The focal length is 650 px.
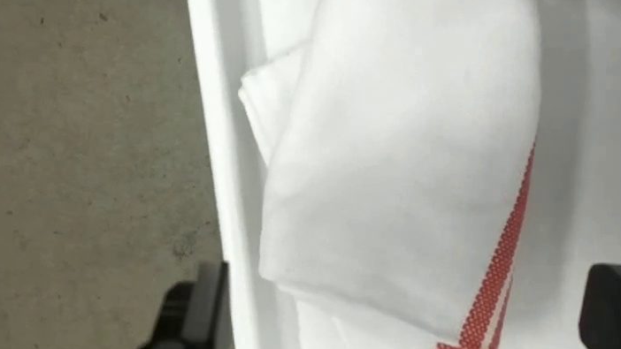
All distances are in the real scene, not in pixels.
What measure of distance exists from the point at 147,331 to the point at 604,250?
3.542ft

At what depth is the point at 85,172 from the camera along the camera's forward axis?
120.9cm

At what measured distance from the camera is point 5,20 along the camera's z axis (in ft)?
3.940

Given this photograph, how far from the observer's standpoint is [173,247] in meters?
1.183

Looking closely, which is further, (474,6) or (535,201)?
(535,201)

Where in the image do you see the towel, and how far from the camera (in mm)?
[408, 130], 238 mm

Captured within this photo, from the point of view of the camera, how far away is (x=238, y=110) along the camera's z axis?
0.294 m

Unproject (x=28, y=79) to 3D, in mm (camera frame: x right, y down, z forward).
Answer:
(-530, -178, 1209)

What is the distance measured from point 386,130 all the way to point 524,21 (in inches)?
2.36

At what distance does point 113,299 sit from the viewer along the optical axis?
4.048 feet

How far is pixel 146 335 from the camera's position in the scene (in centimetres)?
122.6

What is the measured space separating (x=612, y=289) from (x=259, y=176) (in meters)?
0.181

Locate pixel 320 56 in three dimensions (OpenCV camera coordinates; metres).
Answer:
(0.004, -0.044, 0.244)

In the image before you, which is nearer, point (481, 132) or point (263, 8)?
point (481, 132)

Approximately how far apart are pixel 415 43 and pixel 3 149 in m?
1.197

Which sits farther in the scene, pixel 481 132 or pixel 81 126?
pixel 81 126

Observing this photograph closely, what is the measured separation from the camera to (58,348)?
4.228ft

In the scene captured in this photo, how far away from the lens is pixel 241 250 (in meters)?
0.299
